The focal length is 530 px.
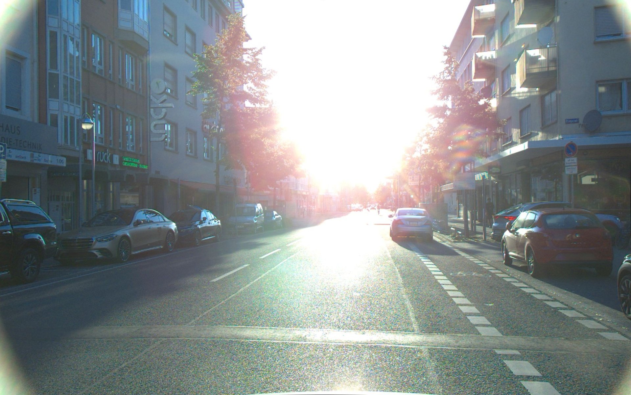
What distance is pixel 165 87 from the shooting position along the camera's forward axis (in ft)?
90.1

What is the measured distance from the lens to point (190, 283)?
37.8ft

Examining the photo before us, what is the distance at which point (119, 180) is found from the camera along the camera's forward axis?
72.1 feet

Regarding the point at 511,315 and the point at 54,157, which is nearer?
the point at 511,315

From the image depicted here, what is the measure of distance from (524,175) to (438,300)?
2255 centimetres

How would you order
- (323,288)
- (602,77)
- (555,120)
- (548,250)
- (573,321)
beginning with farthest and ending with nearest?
(555,120) → (602,77) → (548,250) → (323,288) → (573,321)

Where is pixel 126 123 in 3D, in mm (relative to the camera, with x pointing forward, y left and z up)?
(24867, 9128, 3146)

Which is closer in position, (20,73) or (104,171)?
(20,73)

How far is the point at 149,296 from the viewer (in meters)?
10.0

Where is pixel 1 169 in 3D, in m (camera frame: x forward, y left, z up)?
(15.97, 9.61, 0.72)

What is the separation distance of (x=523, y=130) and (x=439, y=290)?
22168 mm

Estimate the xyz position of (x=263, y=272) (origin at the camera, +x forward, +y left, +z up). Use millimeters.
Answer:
(13076, 1407, -1836)

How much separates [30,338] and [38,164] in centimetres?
1117

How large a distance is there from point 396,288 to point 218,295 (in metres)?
3.51

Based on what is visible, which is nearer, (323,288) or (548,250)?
(323,288)

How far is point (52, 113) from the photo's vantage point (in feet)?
62.6

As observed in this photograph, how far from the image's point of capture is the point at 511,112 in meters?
32.1

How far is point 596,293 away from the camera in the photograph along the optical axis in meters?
10.2

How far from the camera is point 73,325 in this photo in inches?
302

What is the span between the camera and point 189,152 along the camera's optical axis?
33941mm

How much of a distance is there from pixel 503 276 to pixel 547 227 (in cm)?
174

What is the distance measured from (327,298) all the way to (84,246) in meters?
8.42

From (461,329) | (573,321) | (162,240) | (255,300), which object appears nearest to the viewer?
(461,329)
